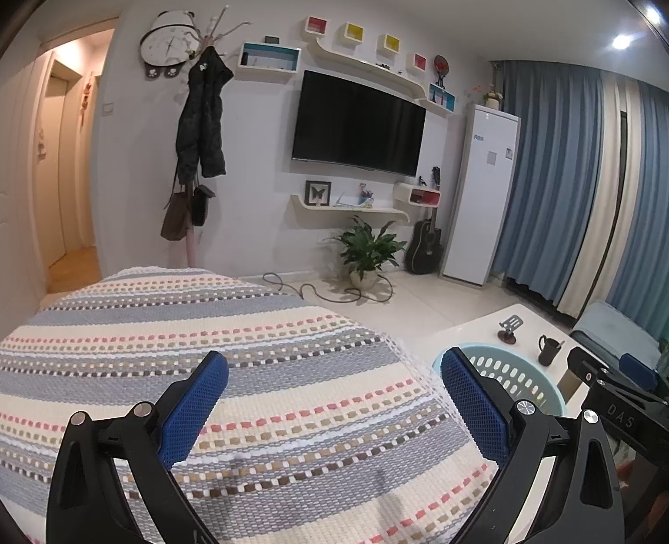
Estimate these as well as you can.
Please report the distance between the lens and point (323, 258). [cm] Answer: Its depth is about 210.2 cm.
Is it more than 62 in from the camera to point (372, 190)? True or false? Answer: True.
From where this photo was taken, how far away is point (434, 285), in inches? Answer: Close to 92.2 in.
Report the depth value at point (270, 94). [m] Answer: It's 1.413 m away.
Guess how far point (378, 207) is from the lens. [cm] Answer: Somewhere near 214.4 cm.
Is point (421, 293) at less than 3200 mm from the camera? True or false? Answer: True.
